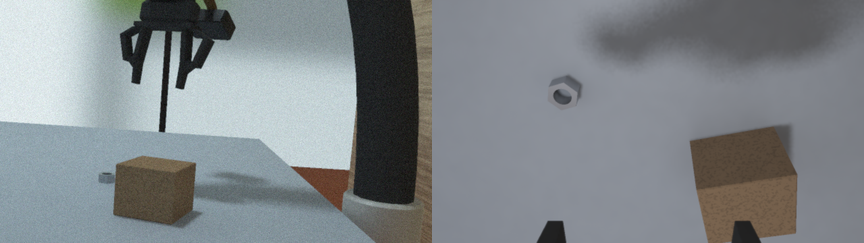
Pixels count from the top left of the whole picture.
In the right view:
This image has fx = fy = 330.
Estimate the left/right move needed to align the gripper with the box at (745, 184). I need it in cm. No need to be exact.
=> I'd say 6 centimeters right.
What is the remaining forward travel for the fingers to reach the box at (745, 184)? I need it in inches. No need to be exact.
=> Approximately 3 inches.
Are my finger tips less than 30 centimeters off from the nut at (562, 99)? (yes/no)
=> Yes.
